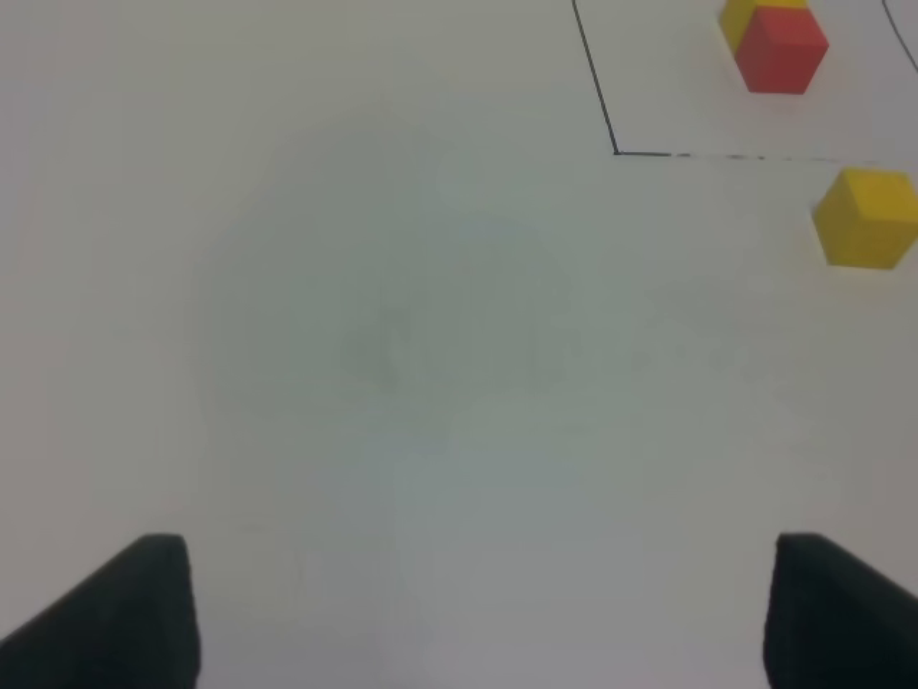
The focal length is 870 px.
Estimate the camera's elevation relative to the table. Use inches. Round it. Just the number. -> 14
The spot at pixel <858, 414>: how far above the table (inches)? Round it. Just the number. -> 0
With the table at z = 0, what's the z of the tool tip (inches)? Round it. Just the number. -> 9
